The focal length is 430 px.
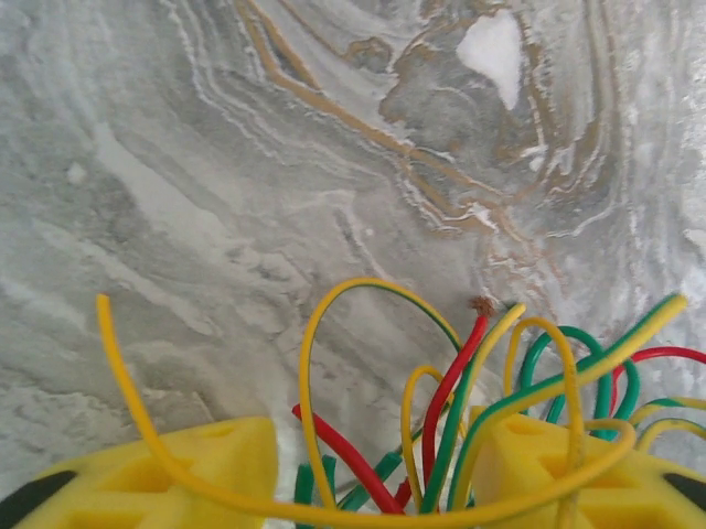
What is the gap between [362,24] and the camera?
77 millimetres

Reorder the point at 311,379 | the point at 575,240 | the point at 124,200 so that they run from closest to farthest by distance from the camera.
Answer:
the point at 124,200 < the point at 311,379 < the point at 575,240

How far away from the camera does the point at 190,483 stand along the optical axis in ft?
0.201

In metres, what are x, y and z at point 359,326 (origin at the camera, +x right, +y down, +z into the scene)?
(0.000, 0.013, 0.089)

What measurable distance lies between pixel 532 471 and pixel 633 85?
0.343 feet

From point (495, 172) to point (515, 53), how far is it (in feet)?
0.085

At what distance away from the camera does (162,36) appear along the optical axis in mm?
63

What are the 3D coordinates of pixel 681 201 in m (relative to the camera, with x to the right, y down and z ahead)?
(0.102, -0.020, 0.135)

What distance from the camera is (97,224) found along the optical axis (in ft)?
0.209

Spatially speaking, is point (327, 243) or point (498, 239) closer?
point (327, 243)

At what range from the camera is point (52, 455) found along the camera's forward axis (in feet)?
0.219

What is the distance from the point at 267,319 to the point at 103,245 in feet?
0.096

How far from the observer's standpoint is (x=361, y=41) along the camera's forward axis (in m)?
0.077

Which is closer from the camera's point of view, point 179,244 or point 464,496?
point 179,244

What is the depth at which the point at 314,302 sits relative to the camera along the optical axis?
0.272 feet

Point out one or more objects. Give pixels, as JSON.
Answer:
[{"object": "cables", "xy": [464, 386]}]

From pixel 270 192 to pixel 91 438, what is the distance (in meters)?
0.050

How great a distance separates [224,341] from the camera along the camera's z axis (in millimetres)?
76
